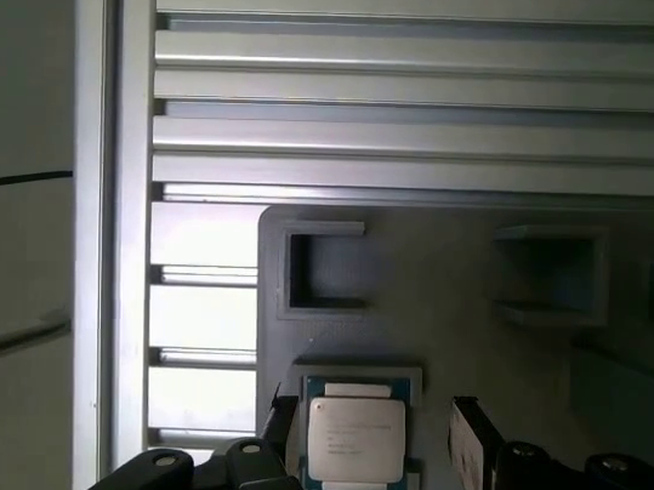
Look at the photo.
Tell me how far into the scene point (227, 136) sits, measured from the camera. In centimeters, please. 22.9
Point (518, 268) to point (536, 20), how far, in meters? 0.116
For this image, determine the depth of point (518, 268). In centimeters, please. 21.6
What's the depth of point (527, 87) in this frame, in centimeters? 22.3
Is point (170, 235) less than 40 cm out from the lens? yes
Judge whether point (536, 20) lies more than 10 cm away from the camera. yes
